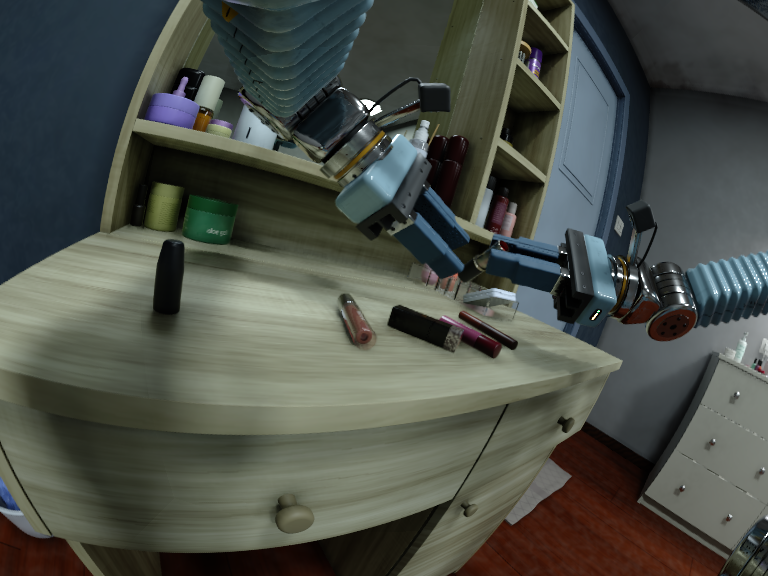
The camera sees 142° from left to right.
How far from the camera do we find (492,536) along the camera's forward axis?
2.550 ft

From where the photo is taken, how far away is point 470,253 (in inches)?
30.83

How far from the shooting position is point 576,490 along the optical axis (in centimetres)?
105.5

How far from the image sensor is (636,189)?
147.1 centimetres

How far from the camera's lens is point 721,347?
3.271 feet

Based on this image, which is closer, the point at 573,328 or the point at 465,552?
the point at 465,552

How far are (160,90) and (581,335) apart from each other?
194.4 cm

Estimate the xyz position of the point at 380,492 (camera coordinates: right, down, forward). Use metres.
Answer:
(-0.003, 0.157, 0.203)

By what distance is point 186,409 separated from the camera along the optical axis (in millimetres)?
100

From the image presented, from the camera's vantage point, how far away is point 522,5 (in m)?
0.454

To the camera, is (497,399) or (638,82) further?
(638,82)

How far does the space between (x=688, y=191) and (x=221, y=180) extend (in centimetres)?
240.3

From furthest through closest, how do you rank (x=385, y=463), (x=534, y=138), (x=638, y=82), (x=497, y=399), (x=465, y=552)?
1. (x=638, y=82)
2. (x=534, y=138)
3. (x=465, y=552)
4. (x=497, y=399)
5. (x=385, y=463)

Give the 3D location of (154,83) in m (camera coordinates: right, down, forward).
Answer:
(-0.292, -0.260, 0.257)

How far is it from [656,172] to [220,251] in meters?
2.441

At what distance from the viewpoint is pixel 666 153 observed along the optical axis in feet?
4.432

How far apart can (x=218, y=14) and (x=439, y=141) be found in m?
0.570

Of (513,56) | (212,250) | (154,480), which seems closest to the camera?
(154,480)

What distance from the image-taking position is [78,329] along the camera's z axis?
0.102m

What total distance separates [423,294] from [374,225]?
256mm

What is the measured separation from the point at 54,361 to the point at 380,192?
0.234 m

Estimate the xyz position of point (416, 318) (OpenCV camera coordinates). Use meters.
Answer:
(0.028, 0.027, 0.269)
